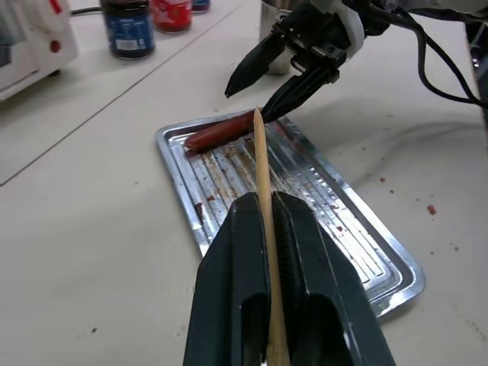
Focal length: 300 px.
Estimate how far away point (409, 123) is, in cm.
35.3
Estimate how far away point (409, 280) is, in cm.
19.9
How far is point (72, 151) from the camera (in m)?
0.261
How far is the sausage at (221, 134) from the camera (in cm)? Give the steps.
True size ≈ 2.0 cm
Edges: (217, 123), (225, 143)
Size in the image = √((225 − 217)² + (143 − 123)²) = 22 px
Distance = focal length × true size / size in the image = 300 × 2.0 / 22 = 27.3 cm
